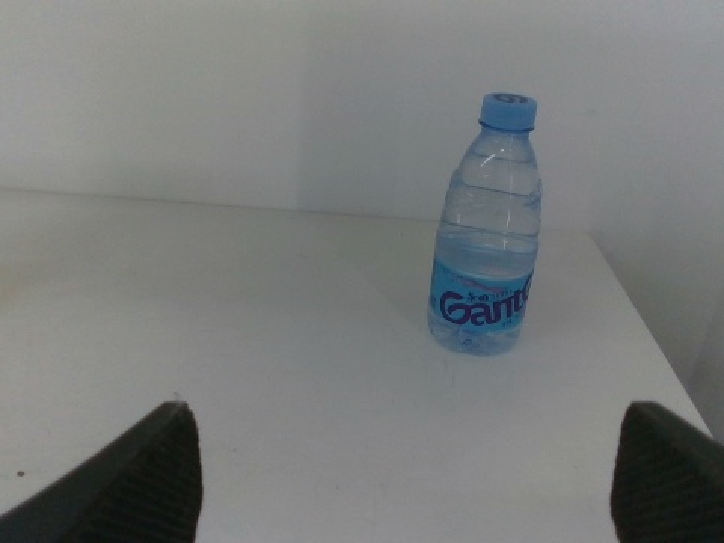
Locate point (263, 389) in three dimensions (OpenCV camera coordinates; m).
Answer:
(-0.057, 0.069, 0.396)

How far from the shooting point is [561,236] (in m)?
0.637

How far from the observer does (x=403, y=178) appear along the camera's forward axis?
0.615 meters

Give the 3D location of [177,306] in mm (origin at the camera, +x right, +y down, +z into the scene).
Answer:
(-128, 24, 471)

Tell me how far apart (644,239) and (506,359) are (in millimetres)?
272

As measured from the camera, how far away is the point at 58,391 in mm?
382

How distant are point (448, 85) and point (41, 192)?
0.382 meters

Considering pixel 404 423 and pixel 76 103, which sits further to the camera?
pixel 76 103

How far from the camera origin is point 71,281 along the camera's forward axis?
0.492 m

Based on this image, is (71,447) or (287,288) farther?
(287,288)

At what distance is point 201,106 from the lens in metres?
0.587

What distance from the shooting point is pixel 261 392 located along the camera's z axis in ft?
1.290

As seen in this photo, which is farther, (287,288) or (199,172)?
(199,172)

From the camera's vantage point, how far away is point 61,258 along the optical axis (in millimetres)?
522

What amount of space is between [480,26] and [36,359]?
0.408 meters

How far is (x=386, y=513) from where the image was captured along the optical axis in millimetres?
320

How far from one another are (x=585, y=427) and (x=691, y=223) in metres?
0.324
